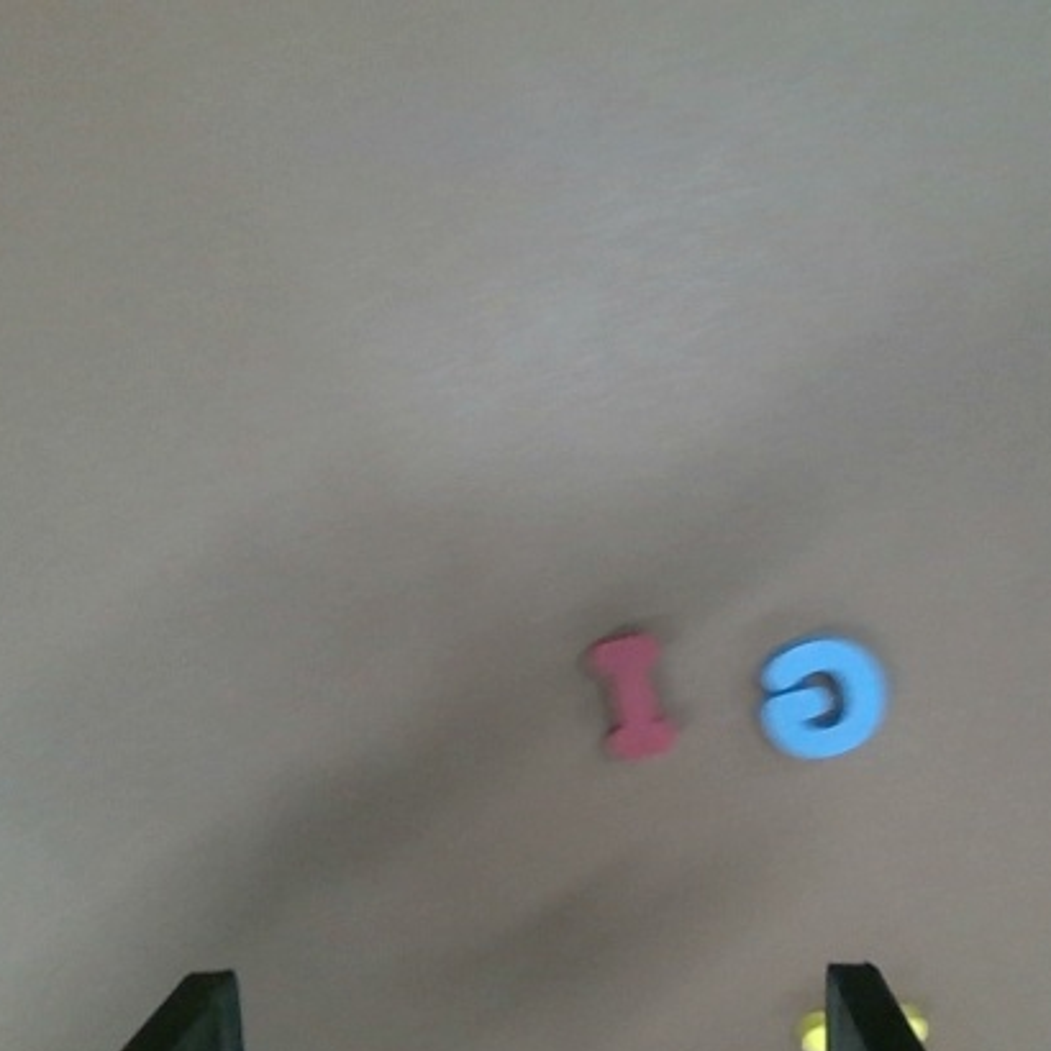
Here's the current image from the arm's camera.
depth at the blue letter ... 10 inches
